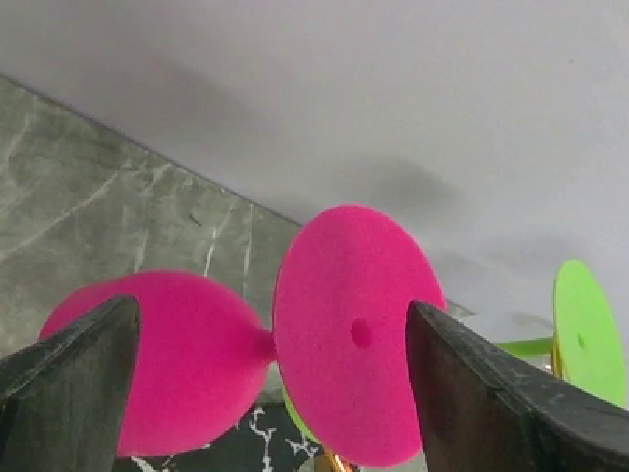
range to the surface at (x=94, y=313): 12.7 centimetres.
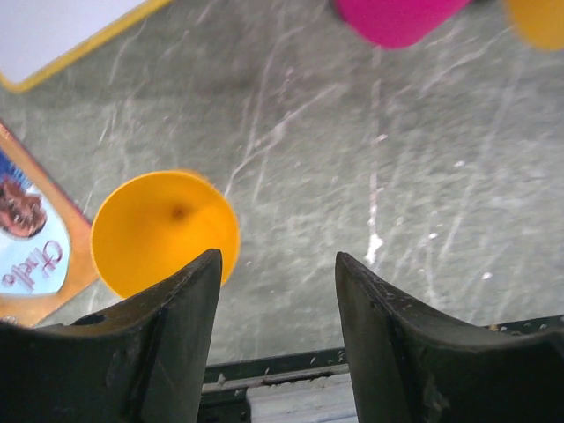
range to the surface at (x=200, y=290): 11.5 centimetres.
